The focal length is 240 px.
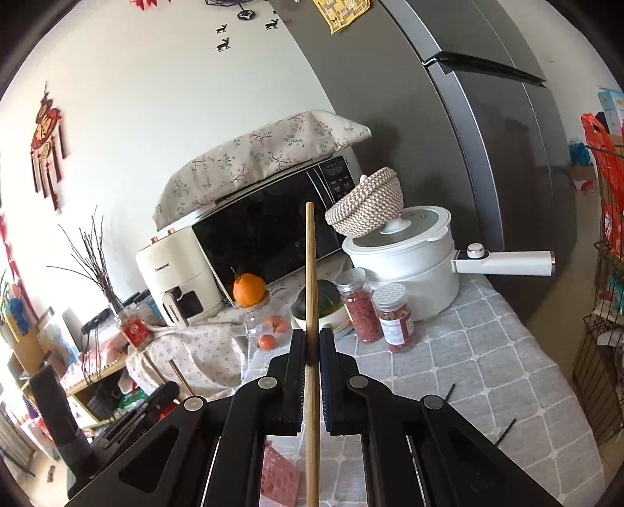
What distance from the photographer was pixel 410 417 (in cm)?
6.7

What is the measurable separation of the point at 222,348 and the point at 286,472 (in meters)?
0.486

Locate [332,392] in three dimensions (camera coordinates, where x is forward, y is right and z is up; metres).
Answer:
(0.078, 0.007, -0.042)

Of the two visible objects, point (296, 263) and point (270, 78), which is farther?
point (270, 78)

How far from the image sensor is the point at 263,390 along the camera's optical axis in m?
0.077

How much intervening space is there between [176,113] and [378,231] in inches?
35.97

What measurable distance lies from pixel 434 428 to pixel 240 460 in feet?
0.188

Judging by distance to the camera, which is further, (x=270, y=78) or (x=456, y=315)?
(x=270, y=78)

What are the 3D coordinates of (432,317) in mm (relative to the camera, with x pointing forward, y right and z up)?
(440, 241, -87)

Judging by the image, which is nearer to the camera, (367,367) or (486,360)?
(486,360)

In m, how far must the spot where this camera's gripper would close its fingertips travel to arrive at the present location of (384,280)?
0.316

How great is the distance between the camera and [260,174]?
54.9cm

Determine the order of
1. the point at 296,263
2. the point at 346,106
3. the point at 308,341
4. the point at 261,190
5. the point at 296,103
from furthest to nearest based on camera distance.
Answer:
the point at 296,103 → the point at 346,106 → the point at 296,263 → the point at 261,190 → the point at 308,341

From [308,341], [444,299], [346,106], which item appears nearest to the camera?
[308,341]

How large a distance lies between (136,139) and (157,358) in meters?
0.867

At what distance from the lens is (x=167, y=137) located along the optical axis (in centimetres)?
71.3

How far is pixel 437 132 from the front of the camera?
17.40 inches

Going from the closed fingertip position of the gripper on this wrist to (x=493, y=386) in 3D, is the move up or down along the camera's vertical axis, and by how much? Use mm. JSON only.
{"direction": "down", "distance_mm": 127}

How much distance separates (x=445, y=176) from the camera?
0.502 m

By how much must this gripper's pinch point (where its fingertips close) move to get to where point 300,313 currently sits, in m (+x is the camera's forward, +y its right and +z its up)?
(0.398, -0.030, -0.051)

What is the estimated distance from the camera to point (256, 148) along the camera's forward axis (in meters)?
0.519

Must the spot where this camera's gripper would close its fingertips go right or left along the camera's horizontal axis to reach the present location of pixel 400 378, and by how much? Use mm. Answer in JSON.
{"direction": "right", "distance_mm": 144}

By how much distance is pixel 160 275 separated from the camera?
2.009 feet

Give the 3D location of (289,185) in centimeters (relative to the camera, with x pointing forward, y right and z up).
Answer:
(58.4, -6.0, 22.8)

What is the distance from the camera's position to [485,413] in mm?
220

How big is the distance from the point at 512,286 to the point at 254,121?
1.022m

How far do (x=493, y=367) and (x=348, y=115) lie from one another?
887 mm
